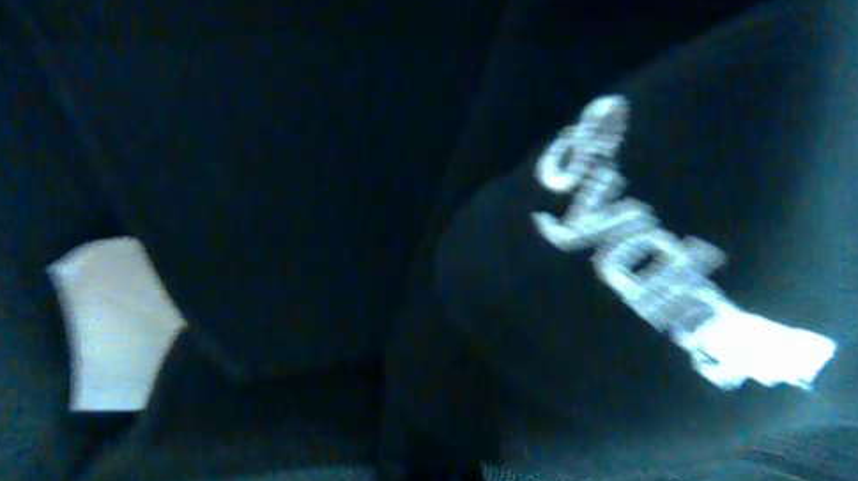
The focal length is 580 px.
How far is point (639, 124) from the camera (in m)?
0.085
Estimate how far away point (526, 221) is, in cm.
8.9
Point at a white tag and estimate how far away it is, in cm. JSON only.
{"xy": [126, 324], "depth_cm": 8.4}
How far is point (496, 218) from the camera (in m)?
0.089
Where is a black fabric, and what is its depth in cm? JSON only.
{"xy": [413, 305], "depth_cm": 9.2}
